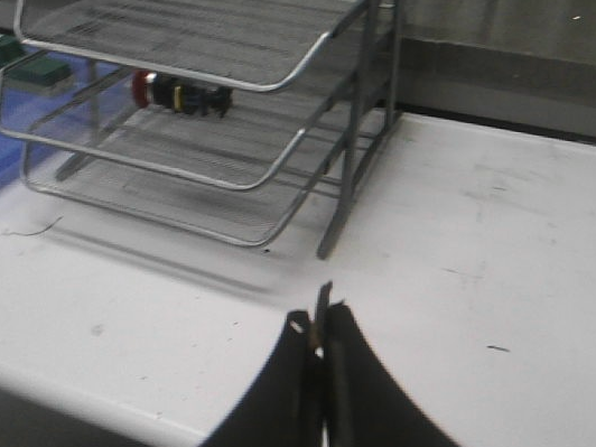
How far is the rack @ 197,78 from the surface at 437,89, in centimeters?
37.2
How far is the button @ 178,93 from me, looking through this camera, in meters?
0.449
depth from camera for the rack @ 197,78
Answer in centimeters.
38.4
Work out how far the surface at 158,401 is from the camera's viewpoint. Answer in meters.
0.362
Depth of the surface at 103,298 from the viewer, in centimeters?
43.0
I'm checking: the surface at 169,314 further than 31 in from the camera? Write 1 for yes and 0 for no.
0
